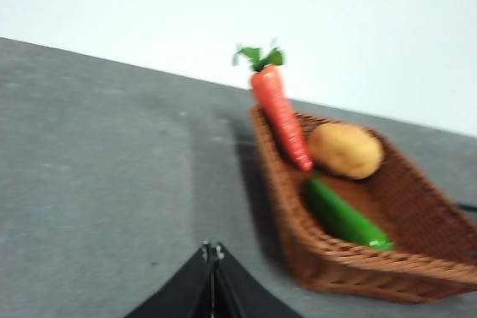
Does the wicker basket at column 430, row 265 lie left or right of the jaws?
right

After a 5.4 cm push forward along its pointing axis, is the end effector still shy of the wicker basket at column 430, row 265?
yes

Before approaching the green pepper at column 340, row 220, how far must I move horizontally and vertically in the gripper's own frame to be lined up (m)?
0.120 m right, 0.092 m down

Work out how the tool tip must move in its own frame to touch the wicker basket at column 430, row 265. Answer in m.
0.158 m right, 0.086 m down, 0.125 m forward

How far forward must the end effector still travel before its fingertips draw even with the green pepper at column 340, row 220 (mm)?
210 mm

